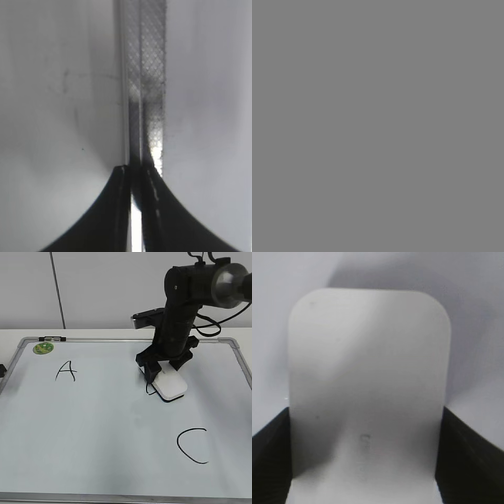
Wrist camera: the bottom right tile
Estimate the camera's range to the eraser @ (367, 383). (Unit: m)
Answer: About 0.098 m from the camera.
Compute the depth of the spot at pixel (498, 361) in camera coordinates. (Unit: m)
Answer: Around 0.148 m.
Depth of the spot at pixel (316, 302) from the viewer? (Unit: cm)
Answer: It's about 9.4 cm away.
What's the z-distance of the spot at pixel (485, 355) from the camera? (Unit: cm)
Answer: It's roughly 14.7 cm from the lens.
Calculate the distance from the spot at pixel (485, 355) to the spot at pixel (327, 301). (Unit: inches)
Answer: The distance is about 3.8 in.
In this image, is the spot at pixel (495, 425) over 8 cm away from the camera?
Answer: Yep
